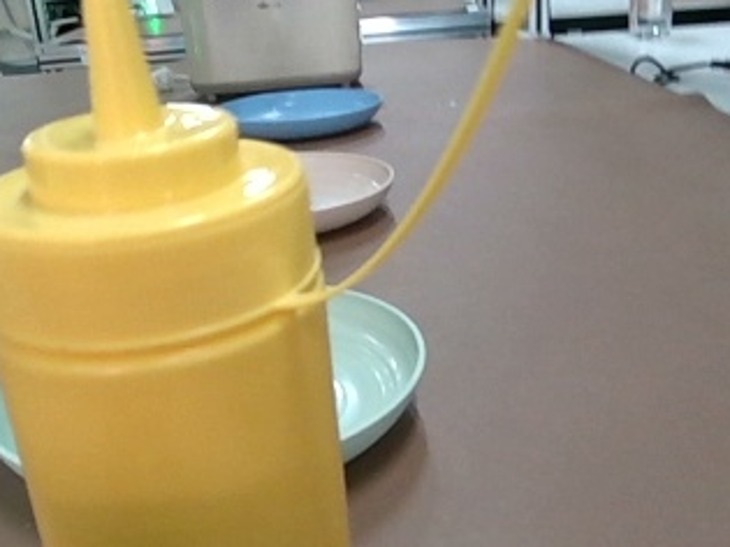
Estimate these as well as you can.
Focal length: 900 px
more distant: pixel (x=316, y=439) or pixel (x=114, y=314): pixel (x=316, y=439)
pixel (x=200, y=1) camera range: 122.8cm
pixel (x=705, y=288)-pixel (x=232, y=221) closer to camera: pixel (x=232, y=221)
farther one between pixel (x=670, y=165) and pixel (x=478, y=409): pixel (x=670, y=165)
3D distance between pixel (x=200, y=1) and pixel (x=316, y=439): 115.2cm
